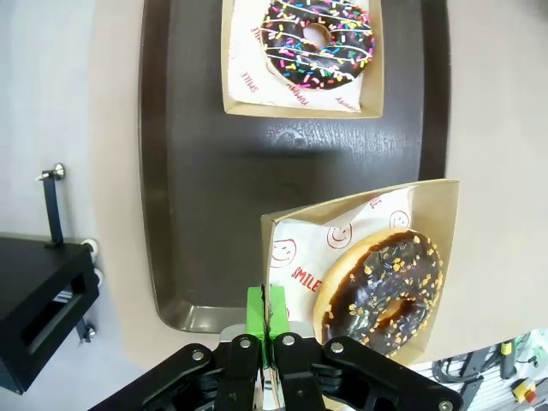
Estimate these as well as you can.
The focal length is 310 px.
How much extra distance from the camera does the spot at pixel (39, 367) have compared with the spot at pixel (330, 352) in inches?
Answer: Around 23.6 inches.
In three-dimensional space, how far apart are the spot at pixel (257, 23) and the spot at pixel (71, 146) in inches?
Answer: Around 44.9 inches.
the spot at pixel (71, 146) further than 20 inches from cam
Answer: Yes.
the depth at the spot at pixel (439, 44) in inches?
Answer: Around 9.6 inches.
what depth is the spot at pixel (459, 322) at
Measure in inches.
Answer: Around 14.2 inches.
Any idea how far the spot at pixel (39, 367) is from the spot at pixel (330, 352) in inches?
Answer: Around 42.3 inches.
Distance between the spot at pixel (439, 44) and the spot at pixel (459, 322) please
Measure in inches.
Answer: Around 13.9 inches.
